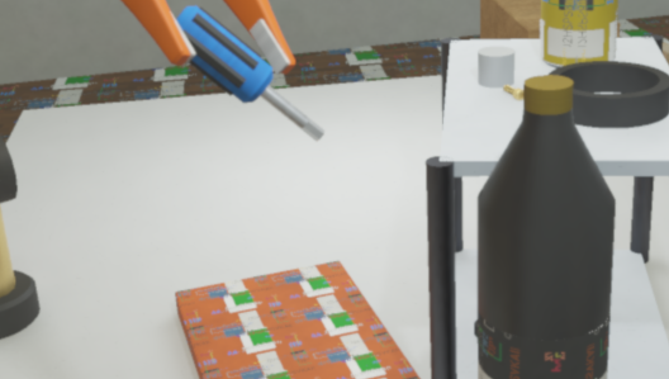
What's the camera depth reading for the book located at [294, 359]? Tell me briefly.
899 mm from the camera.

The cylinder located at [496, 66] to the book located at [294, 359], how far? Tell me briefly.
About 301 mm.

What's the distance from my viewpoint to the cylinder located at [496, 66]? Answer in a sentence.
The camera is 858 mm from the cylinder located at [496, 66].

